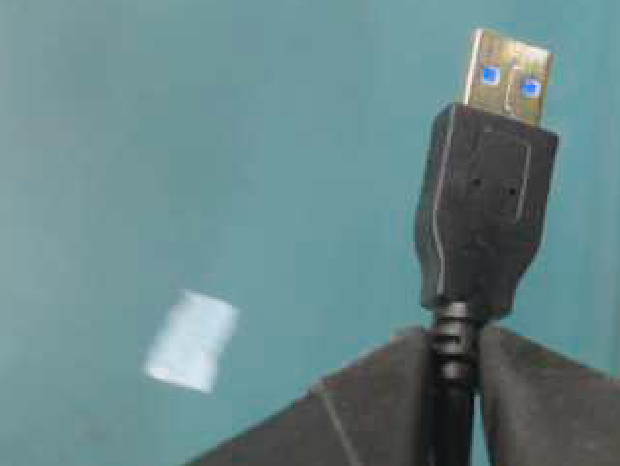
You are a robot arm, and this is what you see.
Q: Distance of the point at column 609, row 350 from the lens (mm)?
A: Somewhere near 237mm.
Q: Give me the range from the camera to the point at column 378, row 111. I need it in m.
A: Around 0.255m.
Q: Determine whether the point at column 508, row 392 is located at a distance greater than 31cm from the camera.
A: No.
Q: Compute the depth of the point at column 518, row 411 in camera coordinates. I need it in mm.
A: The depth is 123mm.
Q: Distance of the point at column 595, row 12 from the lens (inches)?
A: Looks like 10.6in.
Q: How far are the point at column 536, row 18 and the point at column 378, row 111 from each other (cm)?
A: The distance is about 4.1cm.
